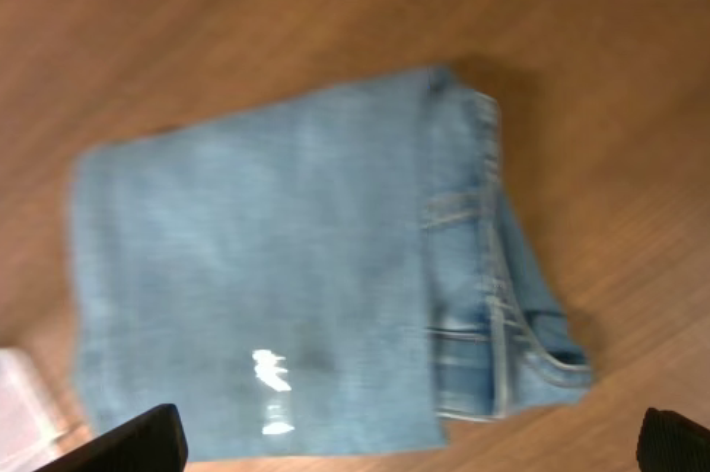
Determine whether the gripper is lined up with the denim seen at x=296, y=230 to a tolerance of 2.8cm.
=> no
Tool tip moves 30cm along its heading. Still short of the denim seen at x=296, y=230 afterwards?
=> no
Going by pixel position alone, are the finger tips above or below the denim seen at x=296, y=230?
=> below
